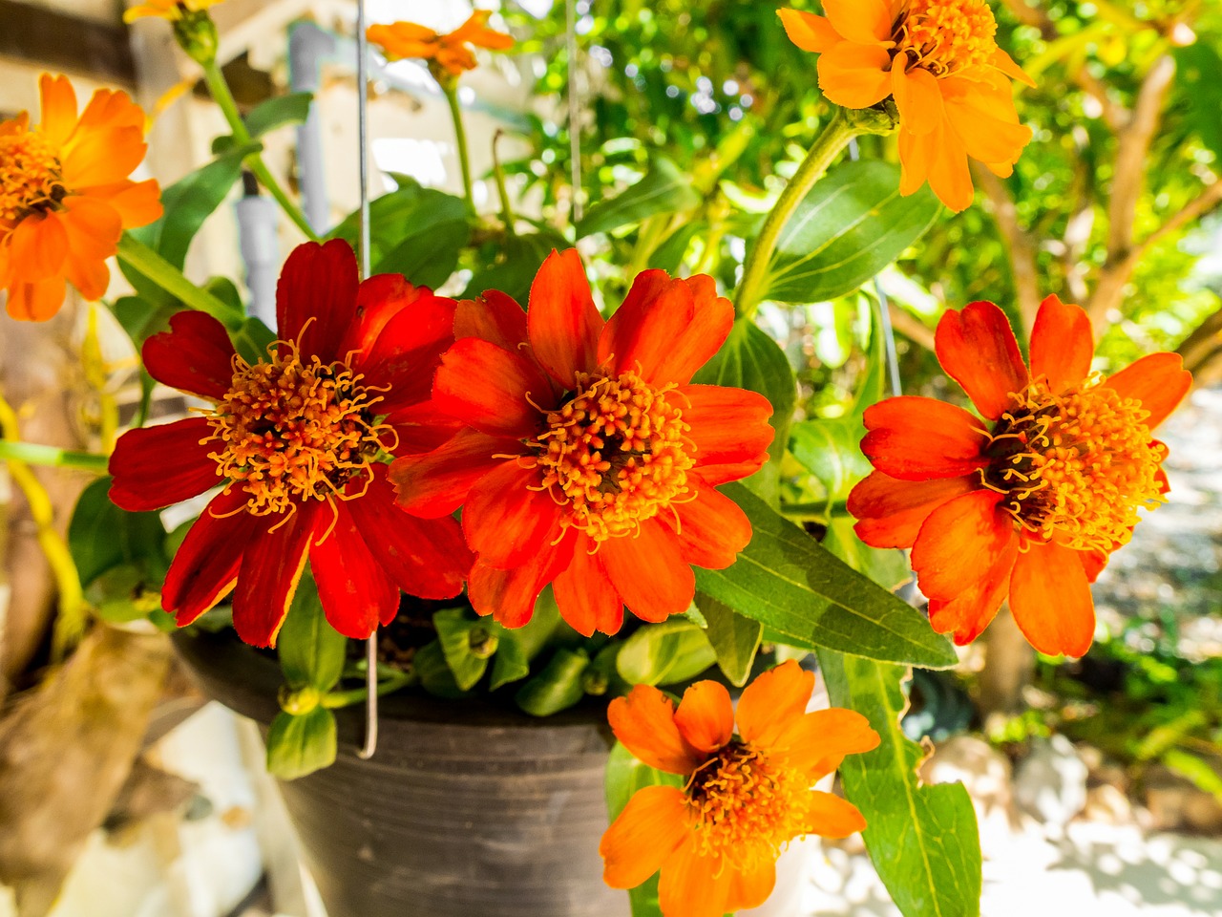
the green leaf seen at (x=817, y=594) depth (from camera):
0.149 metres
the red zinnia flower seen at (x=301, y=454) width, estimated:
0.060 metres
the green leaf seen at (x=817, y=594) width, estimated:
0.015 metres
